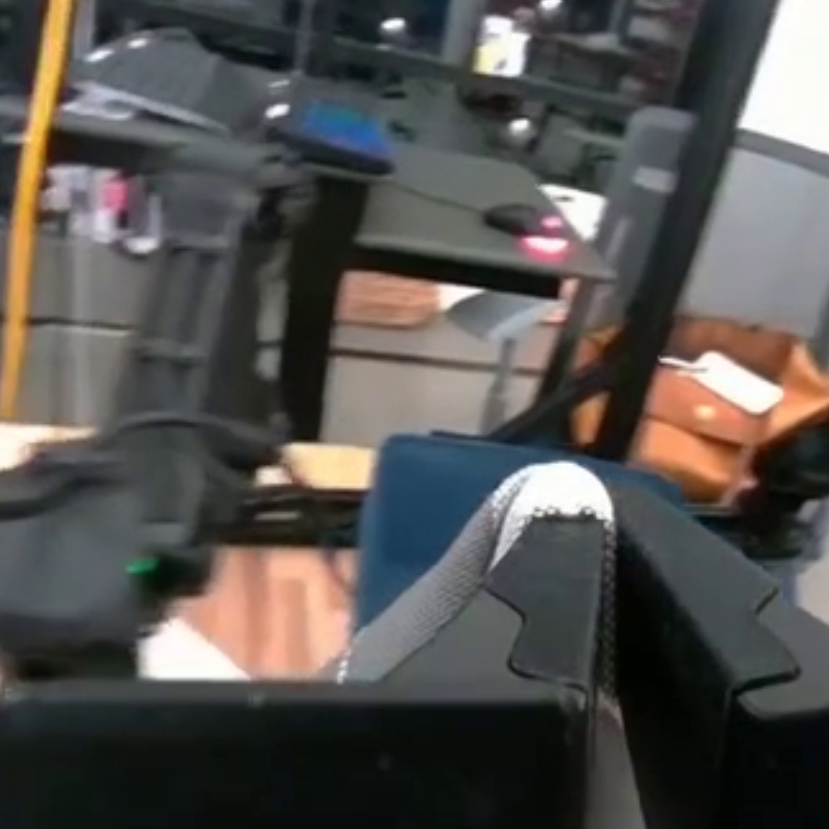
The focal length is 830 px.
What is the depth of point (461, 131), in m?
3.215
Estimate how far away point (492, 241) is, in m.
1.083
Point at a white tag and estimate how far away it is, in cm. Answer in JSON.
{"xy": [720, 374], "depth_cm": 124.6}
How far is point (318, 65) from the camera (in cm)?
296.0
